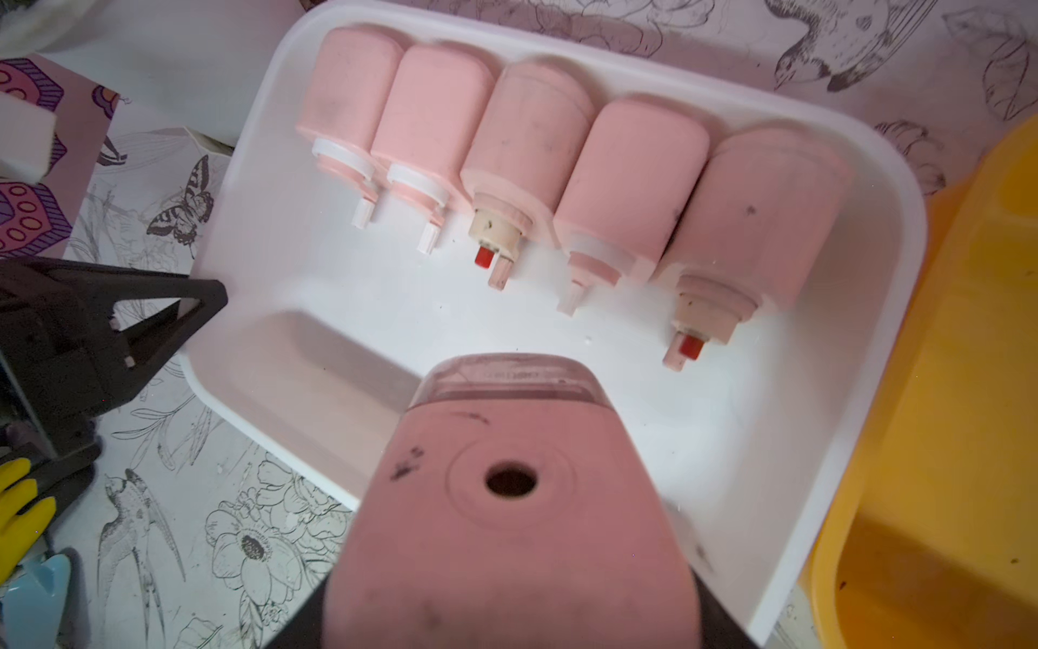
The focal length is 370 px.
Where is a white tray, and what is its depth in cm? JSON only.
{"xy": [344, 314], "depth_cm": 28.7}
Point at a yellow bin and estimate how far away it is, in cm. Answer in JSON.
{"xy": [920, 575], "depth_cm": 19.1}
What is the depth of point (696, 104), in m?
0.171
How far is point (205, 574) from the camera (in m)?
0.300
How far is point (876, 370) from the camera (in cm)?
14.6
